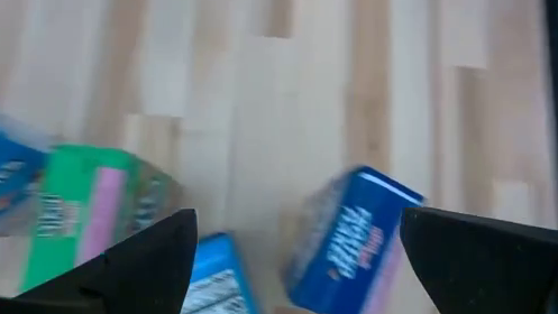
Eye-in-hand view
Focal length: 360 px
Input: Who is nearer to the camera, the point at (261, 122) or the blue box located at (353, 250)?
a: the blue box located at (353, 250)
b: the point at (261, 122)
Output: a
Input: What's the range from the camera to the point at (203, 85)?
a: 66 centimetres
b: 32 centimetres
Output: b
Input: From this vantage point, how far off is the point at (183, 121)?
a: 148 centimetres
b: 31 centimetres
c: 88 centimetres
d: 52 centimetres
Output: b
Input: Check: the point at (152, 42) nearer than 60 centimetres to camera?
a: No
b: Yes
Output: b
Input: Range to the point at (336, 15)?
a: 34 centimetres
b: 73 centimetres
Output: a
